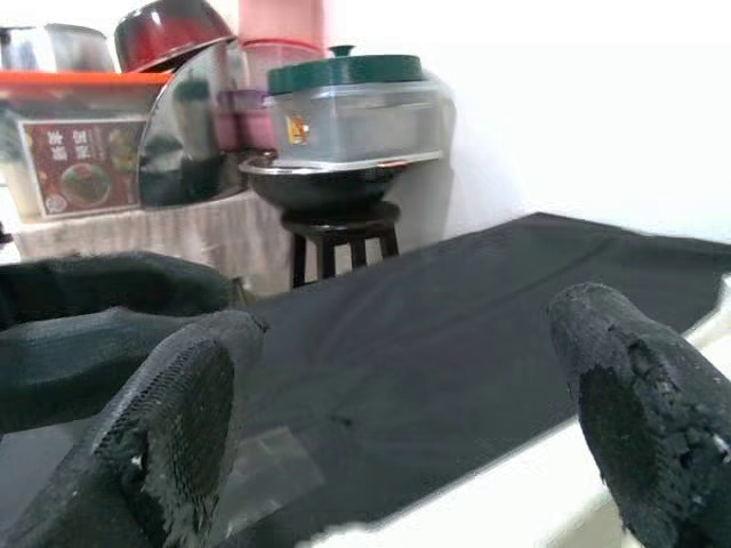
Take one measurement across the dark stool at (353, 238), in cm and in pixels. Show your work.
True span ~ 23.6 cm
Opposite edges: (292, 249), (394, 231)
Span in the image = sqrt((394 - 292)**2 + (249 - 231)**2) = 104 px
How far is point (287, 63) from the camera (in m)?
1.114
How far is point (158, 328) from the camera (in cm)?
11.0
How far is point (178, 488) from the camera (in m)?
0.066
